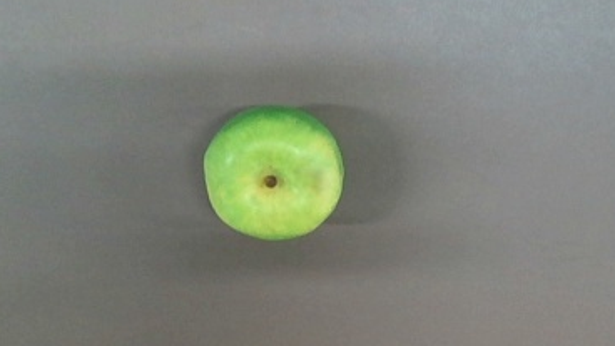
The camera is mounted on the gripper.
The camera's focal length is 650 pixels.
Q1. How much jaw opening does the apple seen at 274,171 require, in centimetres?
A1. That'd be about 7.9 centimetres.

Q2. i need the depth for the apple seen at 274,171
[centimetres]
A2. Maybe 36.2 centimetres.

